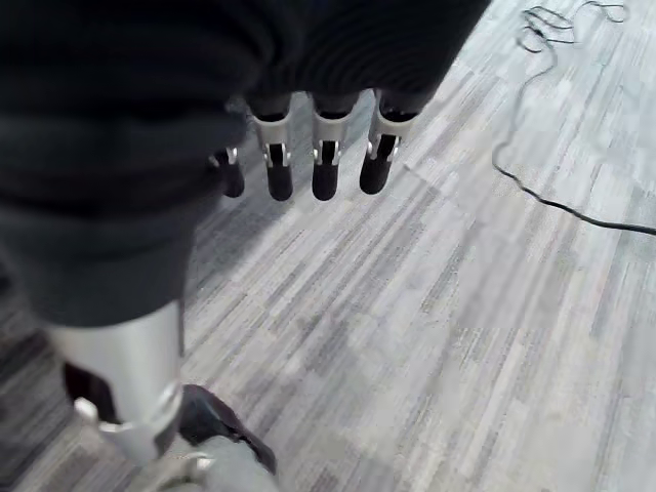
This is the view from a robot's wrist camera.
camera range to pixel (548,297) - 68.7 cm.
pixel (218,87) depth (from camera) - 6.2 cm.
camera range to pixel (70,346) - 7.6 cm.
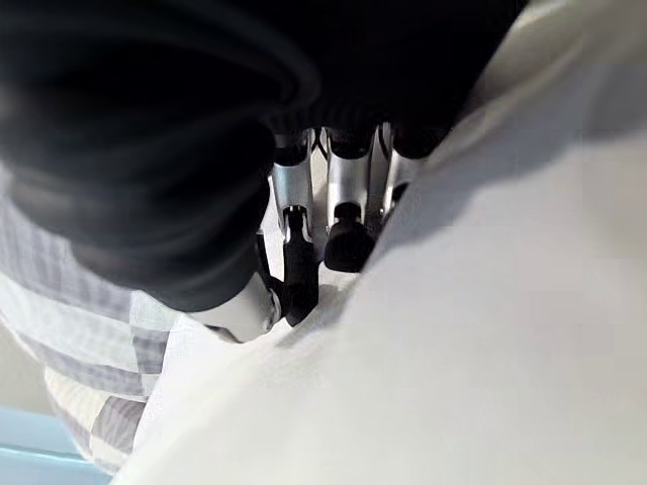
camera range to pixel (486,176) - 12.0 cm.
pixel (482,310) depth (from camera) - 10.4 cm.
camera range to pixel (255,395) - 13.9 cm.
